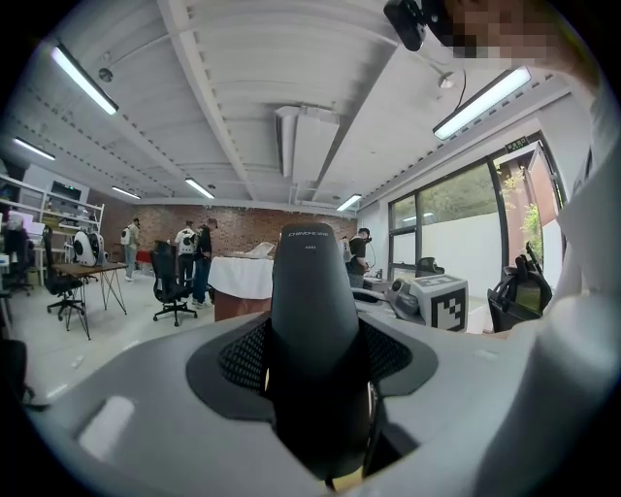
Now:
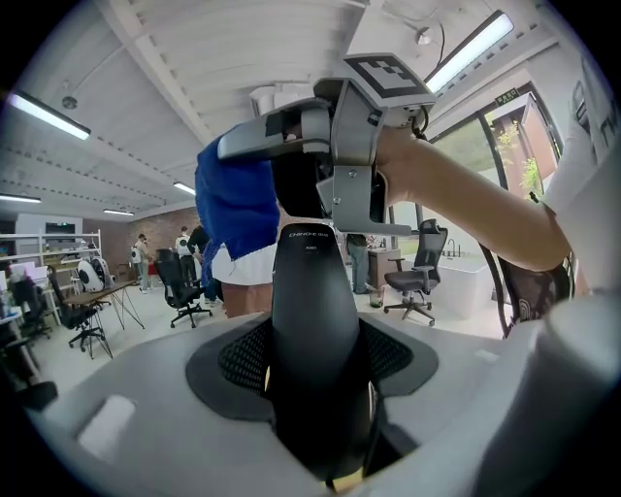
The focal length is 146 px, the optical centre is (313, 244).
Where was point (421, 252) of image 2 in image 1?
hidden
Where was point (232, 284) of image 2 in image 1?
[225, 294]
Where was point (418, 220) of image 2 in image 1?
[416, 256]
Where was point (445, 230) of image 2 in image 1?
[442, 269]
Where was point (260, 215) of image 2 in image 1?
moved
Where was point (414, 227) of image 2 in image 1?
[412, 262]
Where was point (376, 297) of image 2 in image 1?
hidden
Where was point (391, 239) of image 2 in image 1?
[388, 270]
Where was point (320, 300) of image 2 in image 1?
moved
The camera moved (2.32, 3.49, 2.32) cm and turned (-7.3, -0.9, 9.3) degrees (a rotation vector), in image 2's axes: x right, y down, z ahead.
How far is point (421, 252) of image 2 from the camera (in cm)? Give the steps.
In image 1: hidden, so can't triangulate
Estimated depth ≈ 159.8 cm
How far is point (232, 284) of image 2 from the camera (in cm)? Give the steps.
In image 1: (225, 294)
Lens distortion: too large to triangulate
Estimated depth ≈ 79.3 cm
